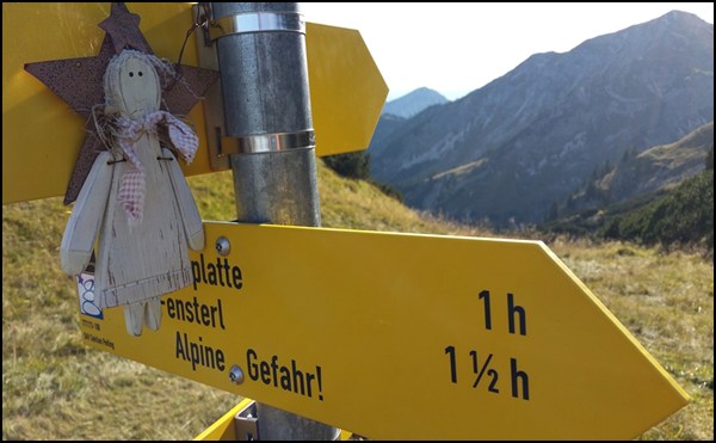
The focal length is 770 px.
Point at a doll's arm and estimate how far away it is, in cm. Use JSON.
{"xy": [86, 216], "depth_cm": 52.1}
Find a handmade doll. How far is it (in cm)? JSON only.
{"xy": [135, 198], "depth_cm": 52.5}
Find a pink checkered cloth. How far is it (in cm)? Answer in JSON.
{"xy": [135, 167], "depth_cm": 53.6}
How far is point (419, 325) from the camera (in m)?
0.493
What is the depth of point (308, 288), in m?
0.542
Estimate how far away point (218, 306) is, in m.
0.610
